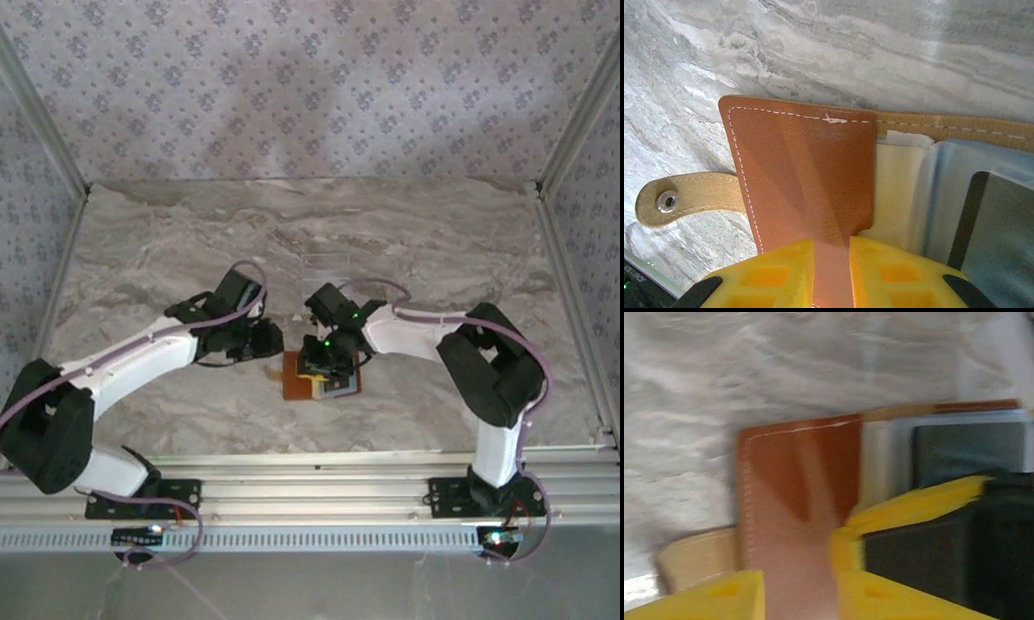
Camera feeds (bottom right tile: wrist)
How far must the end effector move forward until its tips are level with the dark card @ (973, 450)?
110 mm
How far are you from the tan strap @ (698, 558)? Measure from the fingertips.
85 mm
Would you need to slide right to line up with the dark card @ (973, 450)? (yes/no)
Yes
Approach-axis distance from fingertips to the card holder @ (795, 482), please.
84 mm
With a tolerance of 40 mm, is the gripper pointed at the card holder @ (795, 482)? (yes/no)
Yes
